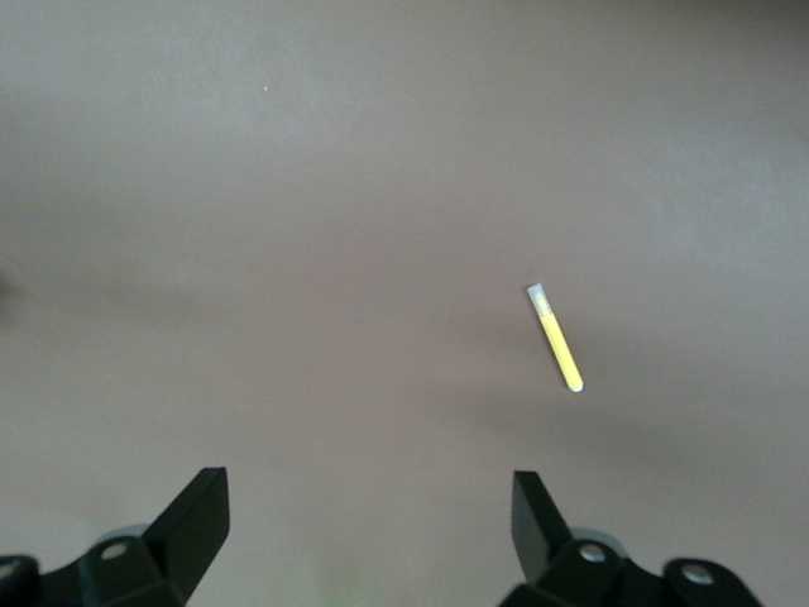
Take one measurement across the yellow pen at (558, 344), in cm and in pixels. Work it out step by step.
Actual size ≈ 13.3 cm
Endpoints: (533, 285), (578, 391)
Apparent size = √((578 - 533)² + (391 - 285)²) = 115 px
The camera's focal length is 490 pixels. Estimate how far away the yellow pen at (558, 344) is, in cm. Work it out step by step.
Depth = focal length × actual size / apparent size = 490 × 13.3 / 115 = 56.7 cm
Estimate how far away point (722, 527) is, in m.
0.581
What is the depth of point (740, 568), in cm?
59.1
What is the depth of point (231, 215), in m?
0.527
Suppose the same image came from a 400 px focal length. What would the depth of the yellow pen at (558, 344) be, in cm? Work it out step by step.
Depth = focal length × actual size / apparent size = 400 × 13.3 / 115 = 46.3 cm
